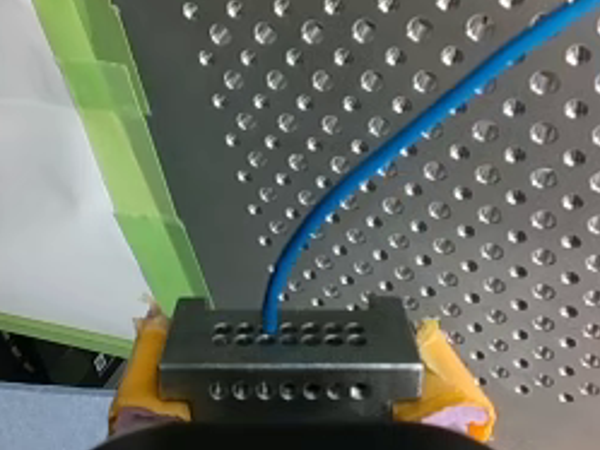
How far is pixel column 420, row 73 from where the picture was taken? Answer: 26.3 centimeters
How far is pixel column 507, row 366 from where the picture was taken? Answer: 35.0 centimeters
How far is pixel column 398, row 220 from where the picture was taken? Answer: 31.4 centimeters
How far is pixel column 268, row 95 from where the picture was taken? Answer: 29.6 centimeters
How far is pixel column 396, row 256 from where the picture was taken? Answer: 32.9 centimeters
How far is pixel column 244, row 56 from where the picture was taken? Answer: 29.0 centimeters
